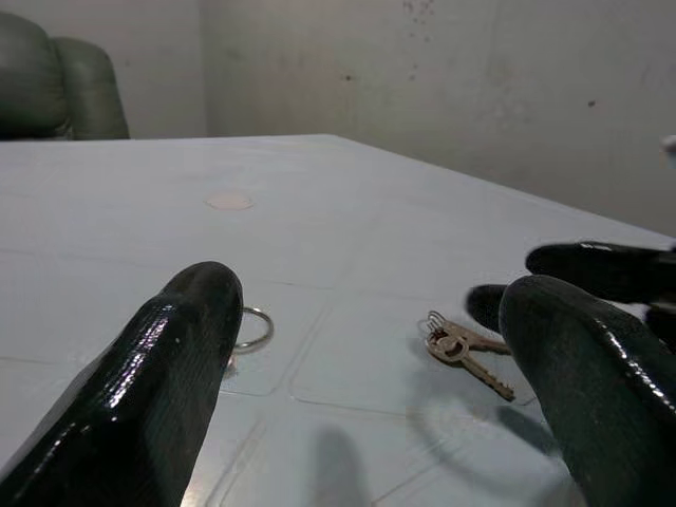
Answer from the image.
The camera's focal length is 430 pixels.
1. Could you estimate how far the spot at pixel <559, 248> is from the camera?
Around 8.1in.
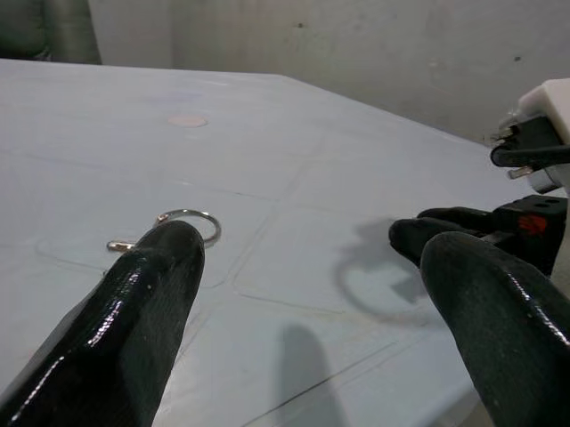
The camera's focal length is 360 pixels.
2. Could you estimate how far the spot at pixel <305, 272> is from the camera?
Around 8.5in.
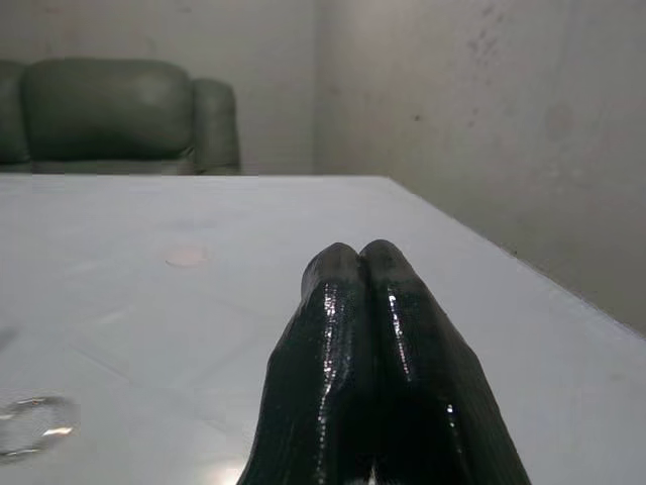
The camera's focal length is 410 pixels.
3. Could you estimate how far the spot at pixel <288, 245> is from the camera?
Around 19.5in.
